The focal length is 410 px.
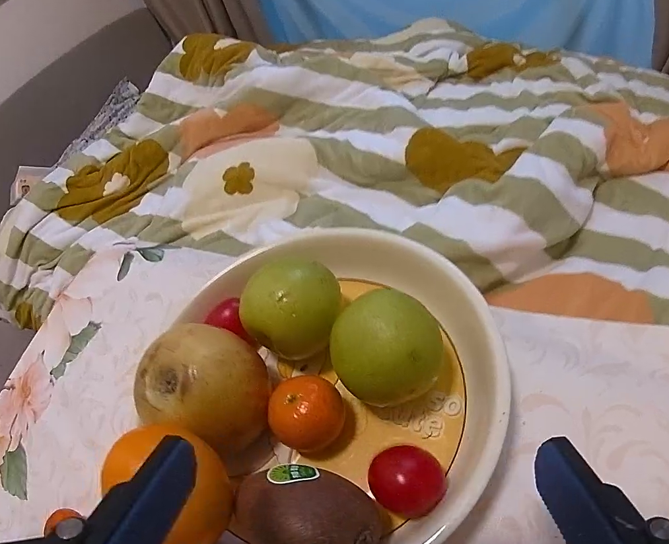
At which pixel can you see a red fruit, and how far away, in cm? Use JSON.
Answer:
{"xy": [405, 479], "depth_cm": 14.4}

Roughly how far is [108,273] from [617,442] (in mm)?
434

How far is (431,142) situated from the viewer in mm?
582

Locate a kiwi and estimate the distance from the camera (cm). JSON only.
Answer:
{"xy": [305, 526], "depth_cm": 12.4}

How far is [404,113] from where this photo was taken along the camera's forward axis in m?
0.672

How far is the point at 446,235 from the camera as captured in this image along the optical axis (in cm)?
44.2

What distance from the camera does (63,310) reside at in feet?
1.168

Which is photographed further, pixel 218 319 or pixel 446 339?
pixel 218 319

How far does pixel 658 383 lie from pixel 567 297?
21.8cm

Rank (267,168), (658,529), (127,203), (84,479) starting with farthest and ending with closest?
(127,203), (267,168), (84,479), (658,529)

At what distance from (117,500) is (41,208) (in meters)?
1.046

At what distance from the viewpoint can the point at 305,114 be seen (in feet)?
2.665

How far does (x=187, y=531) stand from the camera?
0.121 metres

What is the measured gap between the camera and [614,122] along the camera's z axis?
20.73 inches

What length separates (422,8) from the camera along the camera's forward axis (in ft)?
3.683

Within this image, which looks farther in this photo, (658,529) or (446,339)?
(446,339)

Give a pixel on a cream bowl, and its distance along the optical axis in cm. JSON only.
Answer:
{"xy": [494, 351], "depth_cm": 16.7}

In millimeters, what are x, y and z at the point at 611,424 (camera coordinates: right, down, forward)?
(137, 72, 156)

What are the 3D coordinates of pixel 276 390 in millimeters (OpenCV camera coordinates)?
(-28, 55, 185)

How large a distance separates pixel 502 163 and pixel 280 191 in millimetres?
360
